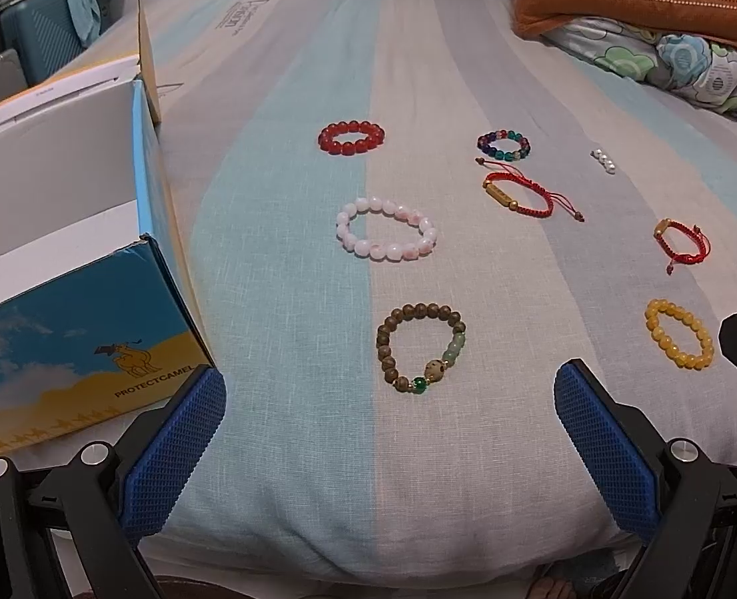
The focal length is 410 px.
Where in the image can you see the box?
(19, 353)

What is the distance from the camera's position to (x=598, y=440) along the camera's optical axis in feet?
0.265

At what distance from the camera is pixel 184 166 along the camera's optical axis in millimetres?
385

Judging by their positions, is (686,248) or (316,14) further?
(316,14)

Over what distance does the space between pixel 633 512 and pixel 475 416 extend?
0.550ft

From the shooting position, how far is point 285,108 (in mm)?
480

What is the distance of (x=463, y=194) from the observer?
1.155ft

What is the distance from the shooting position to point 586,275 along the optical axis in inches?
11.46

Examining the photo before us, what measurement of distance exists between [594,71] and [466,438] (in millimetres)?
863

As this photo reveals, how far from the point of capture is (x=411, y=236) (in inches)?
12.51

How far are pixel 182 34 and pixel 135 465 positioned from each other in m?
1.082

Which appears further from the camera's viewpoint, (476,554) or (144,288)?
(476,554)

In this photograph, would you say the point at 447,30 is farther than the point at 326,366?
Yes

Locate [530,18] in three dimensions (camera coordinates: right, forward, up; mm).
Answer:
(378, 739, 653)

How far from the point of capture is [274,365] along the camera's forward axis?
0.808 feet

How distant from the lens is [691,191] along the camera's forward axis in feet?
1.233

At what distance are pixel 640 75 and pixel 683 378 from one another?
2.697ft

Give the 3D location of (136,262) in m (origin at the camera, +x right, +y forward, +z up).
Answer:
(-0.099, 0.154, 0.014)
